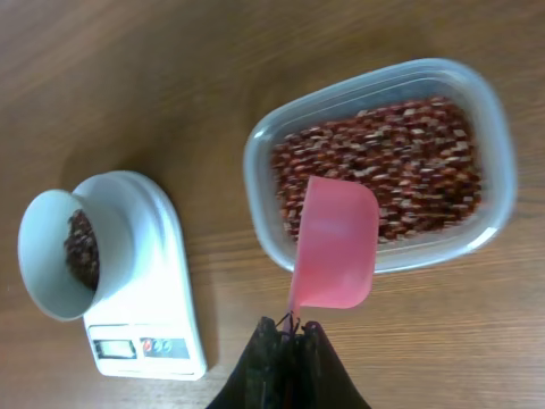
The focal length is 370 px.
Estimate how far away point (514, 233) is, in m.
0.26
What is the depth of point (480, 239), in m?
0.20
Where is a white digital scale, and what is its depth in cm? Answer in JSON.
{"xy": [139, 322], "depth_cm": 38.5}
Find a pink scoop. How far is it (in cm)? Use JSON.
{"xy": [338, 225], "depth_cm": 11.3}
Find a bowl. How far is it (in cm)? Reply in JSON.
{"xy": [414, 80], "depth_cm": 22.1}
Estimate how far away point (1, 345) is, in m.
0.54
